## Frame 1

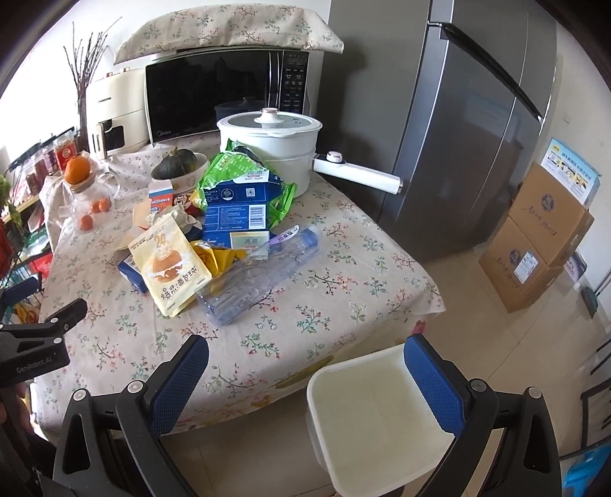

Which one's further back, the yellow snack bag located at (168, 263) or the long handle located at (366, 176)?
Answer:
The long handle
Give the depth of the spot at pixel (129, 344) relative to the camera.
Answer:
Approximately 26.0 cm
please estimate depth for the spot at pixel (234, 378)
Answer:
Approximately 26.0 cm
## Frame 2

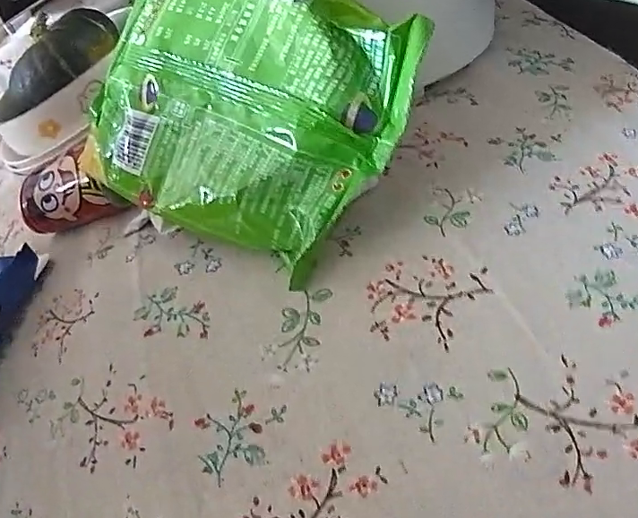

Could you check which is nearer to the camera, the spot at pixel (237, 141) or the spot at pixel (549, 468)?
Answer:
The spot at pixel (549, 468)
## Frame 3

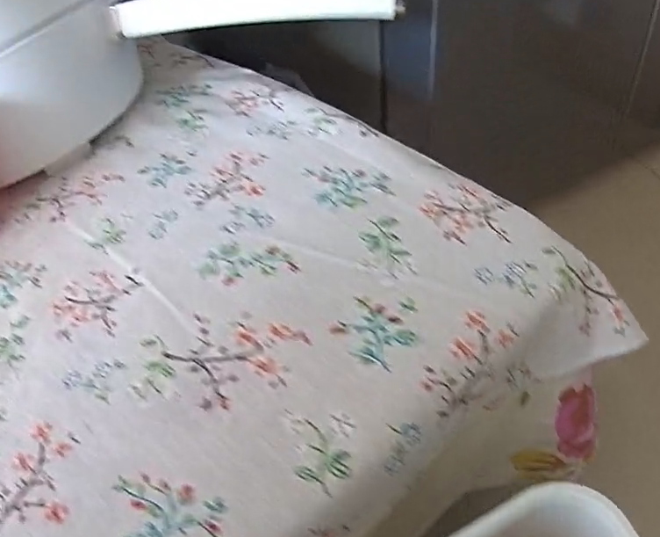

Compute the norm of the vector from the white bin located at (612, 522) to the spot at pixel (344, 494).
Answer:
Approximately 14.7 cm
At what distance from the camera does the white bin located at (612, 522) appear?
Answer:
Approximately 22.9 cm
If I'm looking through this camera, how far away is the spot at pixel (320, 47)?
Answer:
Approximately 58.5 cm
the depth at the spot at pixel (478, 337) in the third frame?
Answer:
Approximately 24.9 cm
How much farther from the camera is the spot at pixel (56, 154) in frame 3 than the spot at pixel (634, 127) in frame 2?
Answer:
7.7 cm
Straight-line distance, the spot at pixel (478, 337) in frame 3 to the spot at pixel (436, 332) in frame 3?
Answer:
Approximately 2.0 cm
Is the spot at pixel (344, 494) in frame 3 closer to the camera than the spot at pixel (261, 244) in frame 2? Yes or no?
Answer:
Yes
